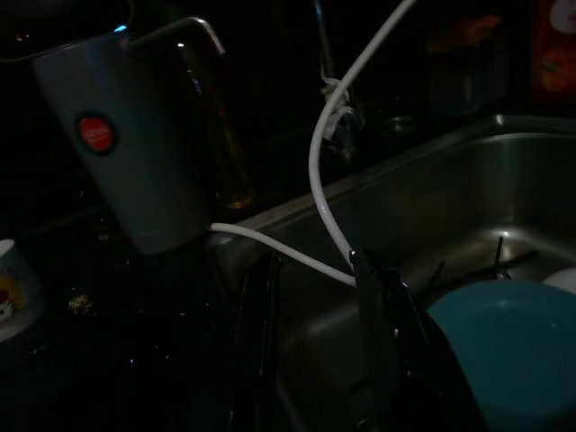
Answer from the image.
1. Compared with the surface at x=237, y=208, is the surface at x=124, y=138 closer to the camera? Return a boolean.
true
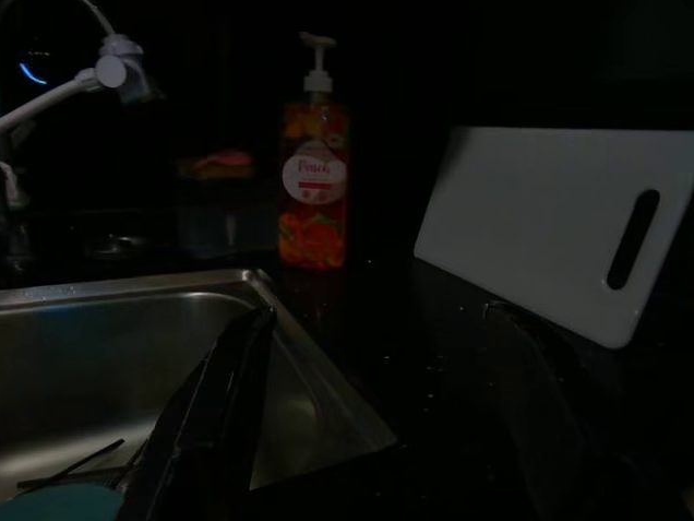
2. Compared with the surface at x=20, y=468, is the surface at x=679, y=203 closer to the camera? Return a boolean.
true
